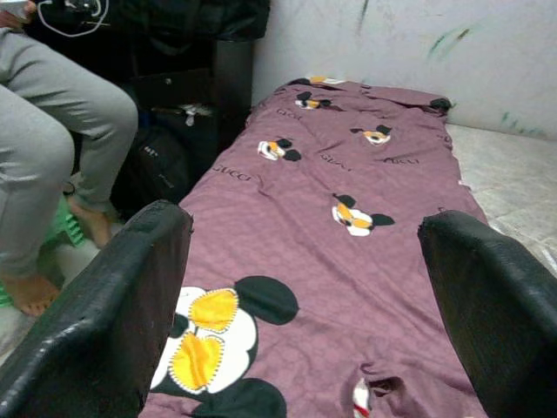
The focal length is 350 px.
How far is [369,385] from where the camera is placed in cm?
37.5

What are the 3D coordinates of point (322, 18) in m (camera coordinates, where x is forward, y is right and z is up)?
(1.287, 0.161, 0.669)

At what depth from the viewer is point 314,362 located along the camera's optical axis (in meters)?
0.437

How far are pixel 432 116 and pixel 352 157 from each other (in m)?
0.453

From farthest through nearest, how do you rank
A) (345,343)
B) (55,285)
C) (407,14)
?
(407,14)
(55,285)
(345,343)

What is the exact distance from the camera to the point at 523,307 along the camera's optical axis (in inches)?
2.41

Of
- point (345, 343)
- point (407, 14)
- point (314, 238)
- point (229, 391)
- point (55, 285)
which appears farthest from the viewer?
point (407, 14)

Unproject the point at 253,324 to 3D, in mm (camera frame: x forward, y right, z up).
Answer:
(480, -32, -160)

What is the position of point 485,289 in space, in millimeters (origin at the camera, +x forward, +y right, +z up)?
(72, 42, -17)

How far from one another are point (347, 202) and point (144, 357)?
0.713m

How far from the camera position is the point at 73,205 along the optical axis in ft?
3.519

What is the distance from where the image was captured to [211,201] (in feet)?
2.395

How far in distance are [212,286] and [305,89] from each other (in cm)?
96.4

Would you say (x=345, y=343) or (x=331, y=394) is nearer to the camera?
(x=331, y=394)

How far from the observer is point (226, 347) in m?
0.446

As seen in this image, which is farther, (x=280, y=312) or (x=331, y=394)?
(x=280, y=312)

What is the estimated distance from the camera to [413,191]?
82.3 cm

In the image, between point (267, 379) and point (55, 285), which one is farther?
point (55, 285)

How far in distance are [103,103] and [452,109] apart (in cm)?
117.8

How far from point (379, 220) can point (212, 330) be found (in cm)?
40.4

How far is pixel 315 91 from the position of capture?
4.243 feet

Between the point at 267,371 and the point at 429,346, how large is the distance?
0.214 meters

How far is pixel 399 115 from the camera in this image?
1.208m
